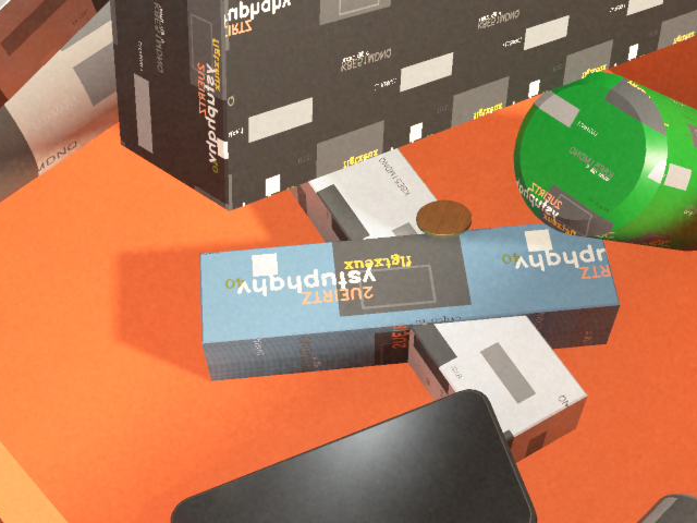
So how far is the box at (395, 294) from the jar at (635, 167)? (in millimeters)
about 127 mm
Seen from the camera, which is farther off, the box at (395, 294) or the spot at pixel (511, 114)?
the spot at pixel (511, 114)
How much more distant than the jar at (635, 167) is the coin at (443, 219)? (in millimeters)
about 95 mm
